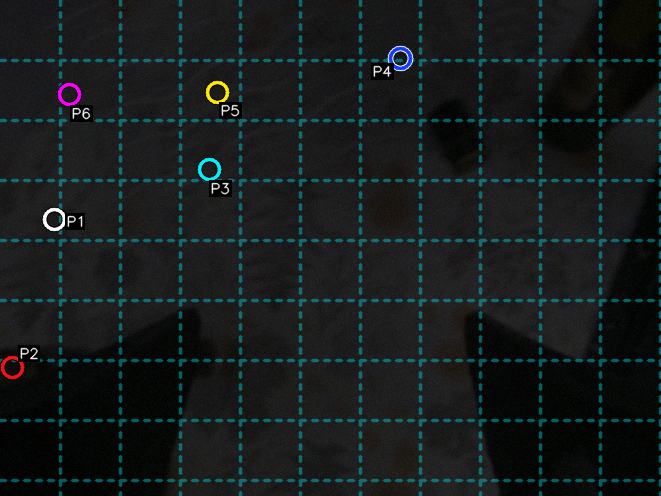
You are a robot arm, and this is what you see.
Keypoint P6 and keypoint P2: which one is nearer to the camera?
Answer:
keypoint P2
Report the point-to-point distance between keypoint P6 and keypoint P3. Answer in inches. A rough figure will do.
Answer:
9
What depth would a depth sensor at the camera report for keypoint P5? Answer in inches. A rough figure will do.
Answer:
22
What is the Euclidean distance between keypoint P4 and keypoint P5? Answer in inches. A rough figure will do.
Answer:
12
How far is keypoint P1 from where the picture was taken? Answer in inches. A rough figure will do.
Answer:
22
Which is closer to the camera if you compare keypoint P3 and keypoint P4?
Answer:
keypoint P4
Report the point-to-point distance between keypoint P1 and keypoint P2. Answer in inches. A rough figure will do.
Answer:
16
